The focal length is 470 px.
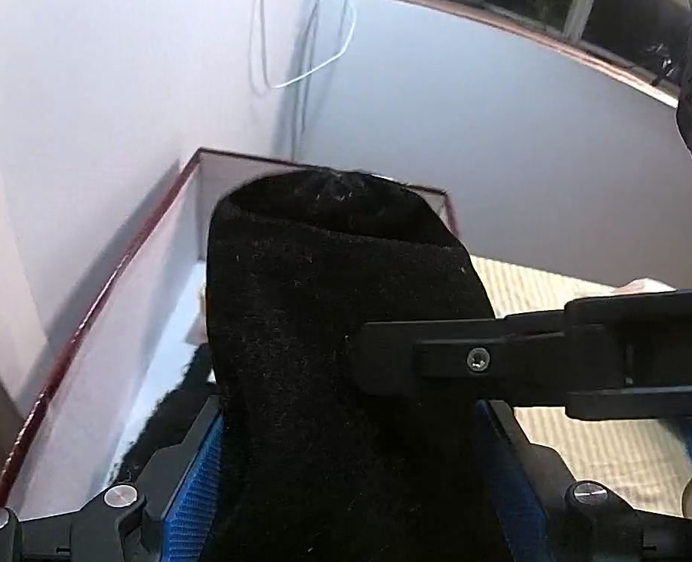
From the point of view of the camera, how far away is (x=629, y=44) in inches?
45.27

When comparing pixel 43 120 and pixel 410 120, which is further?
pixel 410 120

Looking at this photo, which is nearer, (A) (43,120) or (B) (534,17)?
(A) (43,120)

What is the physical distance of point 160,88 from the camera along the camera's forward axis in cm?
22.6

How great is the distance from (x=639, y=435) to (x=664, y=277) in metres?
0.706

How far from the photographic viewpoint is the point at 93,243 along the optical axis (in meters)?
0.199

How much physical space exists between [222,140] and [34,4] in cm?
27.4

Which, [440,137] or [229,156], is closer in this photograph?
[229,156]

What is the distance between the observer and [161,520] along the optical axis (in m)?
0.069

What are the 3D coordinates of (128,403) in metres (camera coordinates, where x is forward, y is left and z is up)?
(0.233, 0.121, -0.068)

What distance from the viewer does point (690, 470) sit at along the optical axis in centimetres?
27.4

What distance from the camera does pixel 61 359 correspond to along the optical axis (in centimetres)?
16.1

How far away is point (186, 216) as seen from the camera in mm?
292

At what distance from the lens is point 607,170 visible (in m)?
0.702

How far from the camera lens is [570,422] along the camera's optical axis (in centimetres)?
30.2

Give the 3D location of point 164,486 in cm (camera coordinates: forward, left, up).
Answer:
(7.8, 3.5, -3.9)

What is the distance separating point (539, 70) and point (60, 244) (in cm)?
68.2

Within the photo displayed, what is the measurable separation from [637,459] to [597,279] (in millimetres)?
649

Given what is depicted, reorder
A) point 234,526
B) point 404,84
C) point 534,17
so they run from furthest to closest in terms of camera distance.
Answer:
point 534,17 > point 404,84 > point 234,526

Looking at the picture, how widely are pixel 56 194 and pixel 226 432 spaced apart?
0.122 metres

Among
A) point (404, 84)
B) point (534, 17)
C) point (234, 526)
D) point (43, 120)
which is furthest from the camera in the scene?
point (534, 17)

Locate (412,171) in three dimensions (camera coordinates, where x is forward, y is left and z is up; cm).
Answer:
(74.3, -10.8, 17.9)

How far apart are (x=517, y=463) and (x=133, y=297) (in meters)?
0.207
